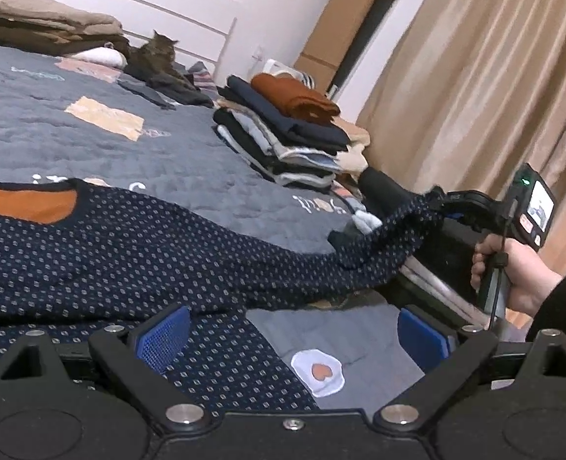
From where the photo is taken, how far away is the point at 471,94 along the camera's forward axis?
55.51 inches

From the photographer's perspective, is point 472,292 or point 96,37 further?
point 96,37

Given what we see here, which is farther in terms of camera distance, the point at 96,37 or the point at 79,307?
the point at 96,37

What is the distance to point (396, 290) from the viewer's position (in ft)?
1.97

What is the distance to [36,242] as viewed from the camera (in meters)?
0.31

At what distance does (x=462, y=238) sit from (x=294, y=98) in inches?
21.60

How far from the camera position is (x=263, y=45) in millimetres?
1980

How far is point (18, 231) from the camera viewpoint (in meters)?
0.31

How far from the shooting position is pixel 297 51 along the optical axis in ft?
7.03

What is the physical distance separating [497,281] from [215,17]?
1.87 meters

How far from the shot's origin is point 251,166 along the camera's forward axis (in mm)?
953

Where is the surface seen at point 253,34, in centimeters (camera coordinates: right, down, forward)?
(-17.6, -111.8, 189.4)

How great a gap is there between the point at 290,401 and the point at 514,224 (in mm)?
313

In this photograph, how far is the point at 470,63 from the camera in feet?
4.64

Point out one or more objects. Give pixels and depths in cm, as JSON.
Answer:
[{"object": "grey quilted bed cover", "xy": [38, 131], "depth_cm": 53.9}]

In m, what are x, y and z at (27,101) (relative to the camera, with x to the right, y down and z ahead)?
(-0.565, -0.275, 0.626)

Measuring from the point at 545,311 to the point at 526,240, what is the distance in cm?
9.7

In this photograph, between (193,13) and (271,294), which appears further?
(193,13)
